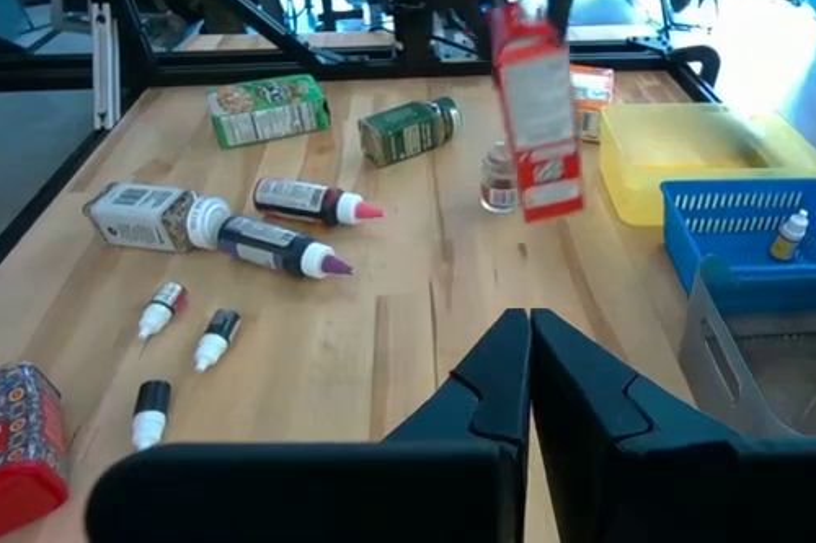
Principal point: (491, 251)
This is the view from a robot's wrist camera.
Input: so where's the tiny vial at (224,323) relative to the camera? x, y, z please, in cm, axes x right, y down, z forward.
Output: (-19.0, 5.6, 38.1)
